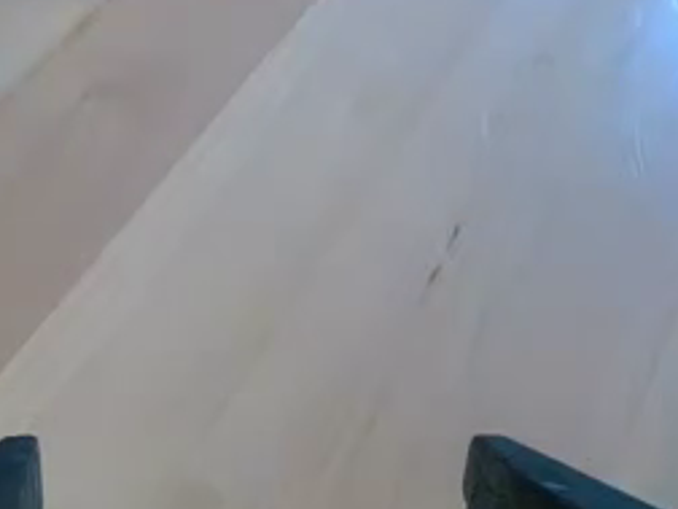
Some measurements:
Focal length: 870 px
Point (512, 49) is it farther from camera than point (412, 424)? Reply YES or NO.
YES.

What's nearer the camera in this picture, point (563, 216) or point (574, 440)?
Point (574, 440).

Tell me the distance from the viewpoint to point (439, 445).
23.4 cm.

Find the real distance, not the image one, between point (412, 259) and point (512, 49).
10.0 cm.

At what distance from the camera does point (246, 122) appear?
26.3 cm.

